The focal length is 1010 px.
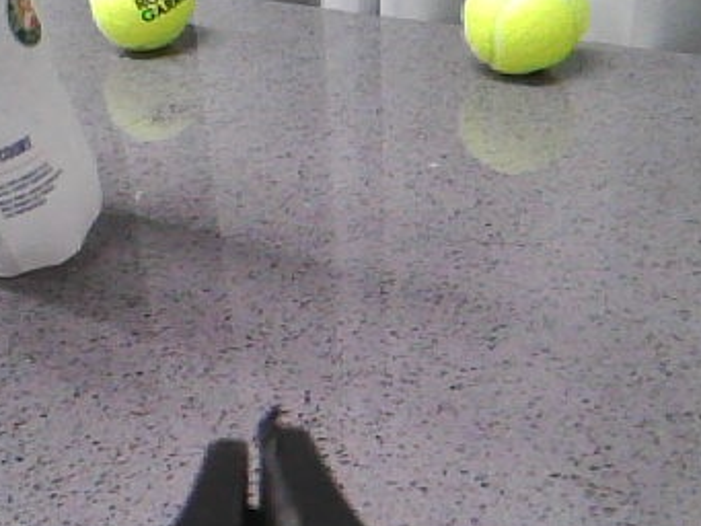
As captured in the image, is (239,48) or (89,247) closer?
(89,247)

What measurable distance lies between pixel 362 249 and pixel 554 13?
0.22 m

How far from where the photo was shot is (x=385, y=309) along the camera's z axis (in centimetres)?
41.3

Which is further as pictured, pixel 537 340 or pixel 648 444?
pixel 537 340

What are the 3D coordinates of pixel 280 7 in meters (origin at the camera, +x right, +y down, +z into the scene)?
(-0.051, -0.188, 0.739)

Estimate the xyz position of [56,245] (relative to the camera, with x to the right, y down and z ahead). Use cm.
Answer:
(-13.0, -0.8, 43.7)

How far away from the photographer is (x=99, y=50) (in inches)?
26.29

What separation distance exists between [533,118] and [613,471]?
0.27 m

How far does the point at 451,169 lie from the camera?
518mm

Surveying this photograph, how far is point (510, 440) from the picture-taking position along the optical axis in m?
0.35

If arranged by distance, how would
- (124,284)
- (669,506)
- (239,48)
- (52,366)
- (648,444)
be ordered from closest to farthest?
(669,506) < (648,444) < (52,366) < (124,284) < (239,48)

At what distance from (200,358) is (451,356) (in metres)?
0.10

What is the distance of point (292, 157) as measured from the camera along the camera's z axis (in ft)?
1.74

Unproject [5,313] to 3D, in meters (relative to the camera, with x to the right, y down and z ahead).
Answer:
(-0.143, 0.021, 0.409)

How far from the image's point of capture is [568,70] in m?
0.62

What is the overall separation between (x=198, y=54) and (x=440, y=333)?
0.34m

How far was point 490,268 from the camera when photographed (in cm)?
44.0

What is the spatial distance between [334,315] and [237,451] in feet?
0.99

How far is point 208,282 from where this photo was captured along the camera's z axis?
0.43m

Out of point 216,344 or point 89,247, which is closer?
point 216,344

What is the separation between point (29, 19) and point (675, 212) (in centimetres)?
29.5

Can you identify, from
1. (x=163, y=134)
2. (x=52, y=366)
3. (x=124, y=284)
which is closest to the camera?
(x=52, y=366)

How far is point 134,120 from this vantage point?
1.885 feet
